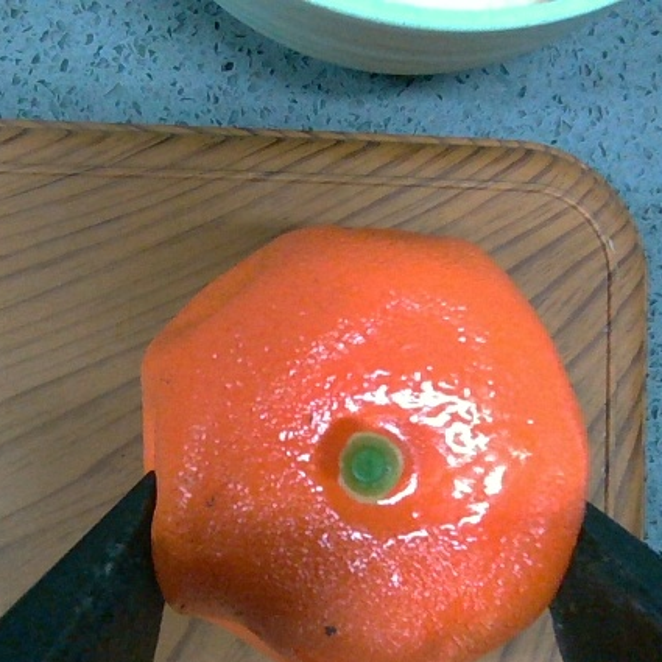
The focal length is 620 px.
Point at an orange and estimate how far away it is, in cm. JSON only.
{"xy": [368, 447], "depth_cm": 7.8}
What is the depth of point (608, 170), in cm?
15.2
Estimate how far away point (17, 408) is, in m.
0.133
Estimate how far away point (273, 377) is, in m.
0.081
